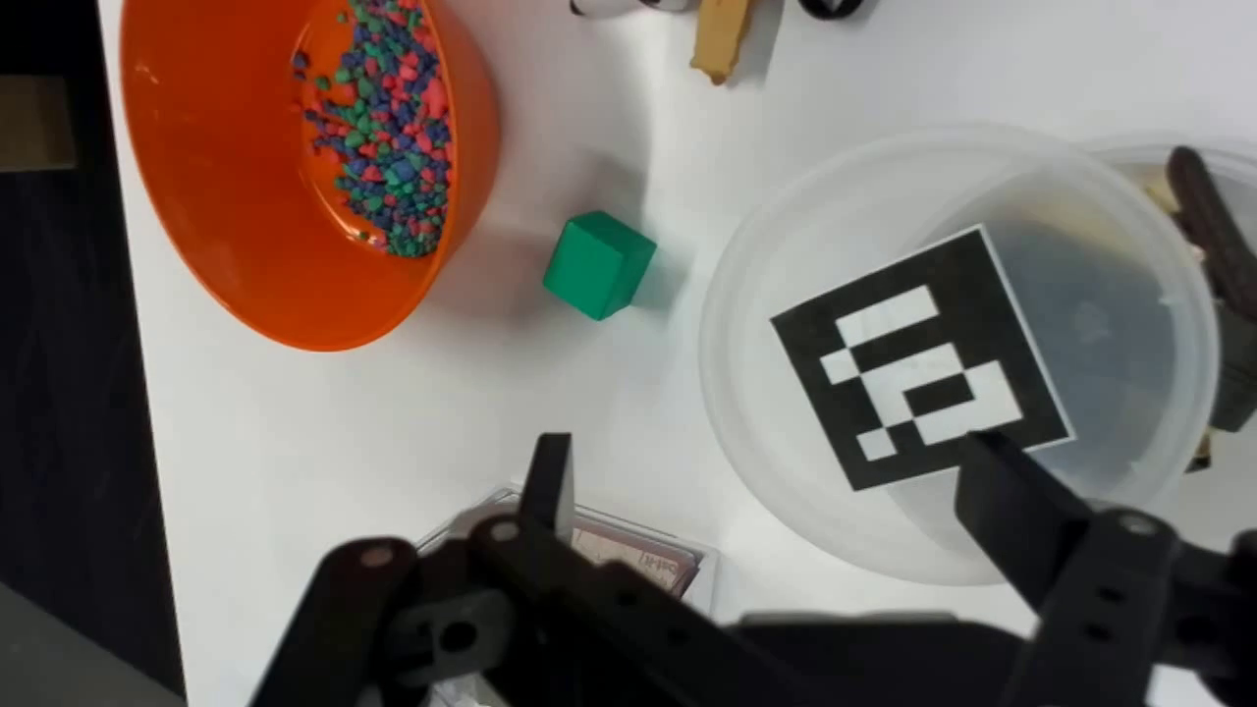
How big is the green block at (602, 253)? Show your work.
Real span ≈ 3.9 cm
Opposite edges: (576, 307), (619, 221)
Span in pixels = √((619 − 576)² + (307 − 221)²) = 96 px
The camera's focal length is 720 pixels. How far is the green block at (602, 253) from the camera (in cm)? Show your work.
Distance from the camera = focal length × real span ÷ span in pixels = 720 × 3.9 ÷ 96 = 29.2 cm
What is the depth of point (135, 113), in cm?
31.0
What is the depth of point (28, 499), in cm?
228.5
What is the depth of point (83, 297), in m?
1.819
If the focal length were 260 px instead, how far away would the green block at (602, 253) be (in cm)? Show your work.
Distance from the camera = focal length × real span ÷ span in pixels = 260 × 3.9 ÷ 96 = 10.6 cm
